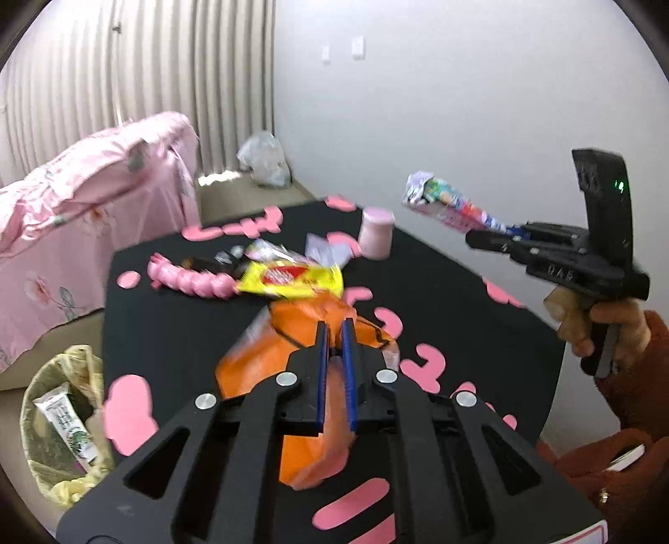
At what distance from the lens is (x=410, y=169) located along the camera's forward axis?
805 millimetres

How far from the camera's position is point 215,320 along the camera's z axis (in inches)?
10.60

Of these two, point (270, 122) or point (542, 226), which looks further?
point (270, 122)

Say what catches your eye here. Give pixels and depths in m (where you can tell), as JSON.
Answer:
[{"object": "black table", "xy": [168, 335], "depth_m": 0.241}, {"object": "white tube", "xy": [67, 422]}]

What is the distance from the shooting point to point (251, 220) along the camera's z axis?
1.594 ft

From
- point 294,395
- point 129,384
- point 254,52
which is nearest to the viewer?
point 294,395

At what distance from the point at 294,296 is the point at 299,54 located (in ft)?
5.514

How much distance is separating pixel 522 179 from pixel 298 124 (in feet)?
4.870

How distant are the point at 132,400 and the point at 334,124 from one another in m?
1.311

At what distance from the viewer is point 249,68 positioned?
5.302ft

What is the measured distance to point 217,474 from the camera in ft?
0.151

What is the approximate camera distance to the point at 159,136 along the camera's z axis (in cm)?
54.7

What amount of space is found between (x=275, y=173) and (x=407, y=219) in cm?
122.6

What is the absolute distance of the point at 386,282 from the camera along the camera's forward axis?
357 millimetres

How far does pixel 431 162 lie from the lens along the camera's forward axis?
0.709 meters

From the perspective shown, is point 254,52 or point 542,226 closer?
point 542,226

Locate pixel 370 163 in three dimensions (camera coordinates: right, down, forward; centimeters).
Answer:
(16.2, -43.3, 100.0)

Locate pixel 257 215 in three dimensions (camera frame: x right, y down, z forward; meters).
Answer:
(-0.150, -0.107, 0.504)
